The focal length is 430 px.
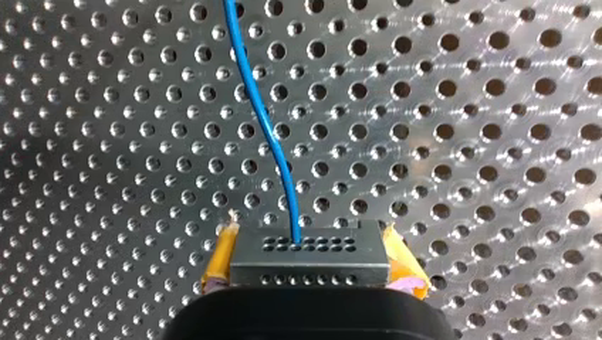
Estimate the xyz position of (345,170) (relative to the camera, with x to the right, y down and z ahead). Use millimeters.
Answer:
(22, -6, 219)

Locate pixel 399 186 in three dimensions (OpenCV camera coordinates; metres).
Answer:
(0.049, 0.002, 0.214)

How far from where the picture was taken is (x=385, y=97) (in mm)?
203

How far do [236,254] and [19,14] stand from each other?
225mm

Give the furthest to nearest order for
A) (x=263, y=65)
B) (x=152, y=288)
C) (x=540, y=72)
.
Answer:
(x=152, y=288) > (x=263, y=65) > (x=540, y=72)

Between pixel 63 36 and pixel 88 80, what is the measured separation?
27 mm

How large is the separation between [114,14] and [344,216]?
16.2cm

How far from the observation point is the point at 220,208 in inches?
9.69

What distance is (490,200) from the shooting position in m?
0.205

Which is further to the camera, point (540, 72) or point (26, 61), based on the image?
point (26, 61)

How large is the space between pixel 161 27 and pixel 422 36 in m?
0.132

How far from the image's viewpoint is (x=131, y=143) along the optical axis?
0.819 feet

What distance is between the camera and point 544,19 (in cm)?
17.8

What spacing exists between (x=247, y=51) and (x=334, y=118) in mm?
55

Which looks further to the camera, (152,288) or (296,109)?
(152,288)

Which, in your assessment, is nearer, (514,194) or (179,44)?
(514,194)

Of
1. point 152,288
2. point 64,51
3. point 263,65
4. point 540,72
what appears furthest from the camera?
point 152,288

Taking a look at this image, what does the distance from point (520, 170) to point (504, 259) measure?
46 mm

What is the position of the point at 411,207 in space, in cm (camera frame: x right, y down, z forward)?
(5.5, 1.3, 21.6)

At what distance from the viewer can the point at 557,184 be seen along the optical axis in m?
0.195

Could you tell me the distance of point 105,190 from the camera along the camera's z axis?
0.264 meters

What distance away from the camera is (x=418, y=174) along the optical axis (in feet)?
0.690

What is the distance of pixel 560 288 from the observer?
208mm
